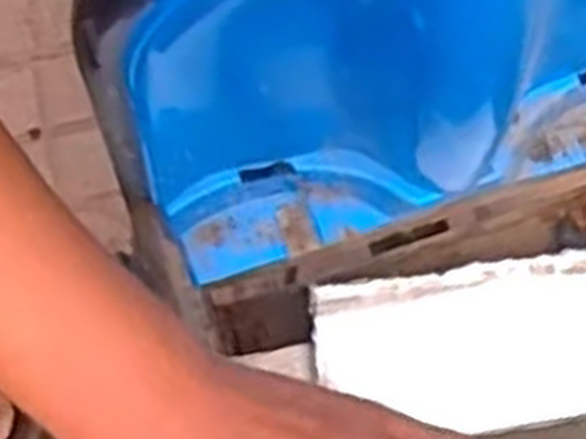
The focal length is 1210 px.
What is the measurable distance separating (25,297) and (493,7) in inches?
6.93

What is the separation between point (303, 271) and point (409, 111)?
13.6 centimetres

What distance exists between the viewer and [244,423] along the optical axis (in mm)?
420

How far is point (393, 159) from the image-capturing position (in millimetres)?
469

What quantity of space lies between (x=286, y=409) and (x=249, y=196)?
9.5 cm

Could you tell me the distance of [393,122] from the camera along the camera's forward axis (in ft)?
1.49

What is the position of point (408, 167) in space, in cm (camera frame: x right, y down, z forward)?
(4.5, -2.0, 47.0)

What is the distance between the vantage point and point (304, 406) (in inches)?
17.00

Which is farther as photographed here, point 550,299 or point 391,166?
point 550,299

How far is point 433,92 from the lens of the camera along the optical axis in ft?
1.43

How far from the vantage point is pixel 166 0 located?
0.34 metres

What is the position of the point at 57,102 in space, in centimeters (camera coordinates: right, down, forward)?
(-14.6, -7.3, 75.8)

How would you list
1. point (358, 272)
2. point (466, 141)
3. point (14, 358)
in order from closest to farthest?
point (14, 358), point (466, 141), point (358, 272)

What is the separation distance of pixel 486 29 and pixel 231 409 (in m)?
0.16

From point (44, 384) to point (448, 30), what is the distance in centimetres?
17.6

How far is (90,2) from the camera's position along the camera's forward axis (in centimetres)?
35.0

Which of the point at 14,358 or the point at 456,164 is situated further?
the point at 456,164

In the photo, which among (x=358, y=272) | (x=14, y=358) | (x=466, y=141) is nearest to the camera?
(x=14, y=358)

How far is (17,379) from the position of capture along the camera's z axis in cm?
40.2

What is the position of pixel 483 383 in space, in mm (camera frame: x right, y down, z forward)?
(87, 75, 553)

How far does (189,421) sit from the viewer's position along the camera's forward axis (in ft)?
1.37
